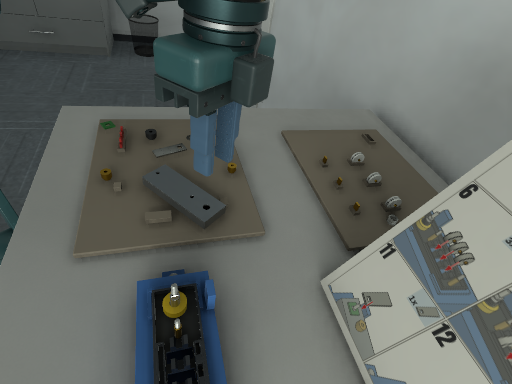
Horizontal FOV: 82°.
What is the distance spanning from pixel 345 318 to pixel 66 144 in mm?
462

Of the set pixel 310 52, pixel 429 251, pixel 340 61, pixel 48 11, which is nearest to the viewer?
pixel 429 251

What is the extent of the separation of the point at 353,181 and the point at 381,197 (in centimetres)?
5.0

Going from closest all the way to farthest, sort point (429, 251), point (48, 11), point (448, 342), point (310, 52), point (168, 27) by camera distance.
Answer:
1. point (448, 342)
2. point (429, 251)
3. point (310, 52)
4. point (48, 11)
5. point (168, 27)

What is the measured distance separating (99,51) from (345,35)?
8.131ft

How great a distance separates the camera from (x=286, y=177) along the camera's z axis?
1.567ft

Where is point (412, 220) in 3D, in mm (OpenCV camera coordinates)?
(150, 27, 282)

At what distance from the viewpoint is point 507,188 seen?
23.3 centimetres

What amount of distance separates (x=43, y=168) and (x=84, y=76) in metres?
2.26

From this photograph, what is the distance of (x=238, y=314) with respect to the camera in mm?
303

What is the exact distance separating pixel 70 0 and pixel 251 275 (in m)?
2.81

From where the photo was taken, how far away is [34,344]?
0.840ft

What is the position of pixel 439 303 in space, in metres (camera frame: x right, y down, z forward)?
(0.153, 0.093, 0.244)

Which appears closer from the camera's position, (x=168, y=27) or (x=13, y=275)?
(x=13, y=275)

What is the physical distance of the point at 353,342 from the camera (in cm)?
28.9

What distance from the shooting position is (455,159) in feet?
1.77

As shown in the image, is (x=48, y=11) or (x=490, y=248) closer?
(x=490, y=248)

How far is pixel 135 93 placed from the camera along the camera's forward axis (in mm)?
2169

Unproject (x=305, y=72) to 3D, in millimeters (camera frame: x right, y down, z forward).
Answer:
(180, -433, 1062)

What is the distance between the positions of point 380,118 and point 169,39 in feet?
2.05

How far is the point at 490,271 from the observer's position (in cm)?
22.6

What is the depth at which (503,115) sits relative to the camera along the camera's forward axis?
18.02 inches

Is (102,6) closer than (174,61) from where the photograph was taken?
No
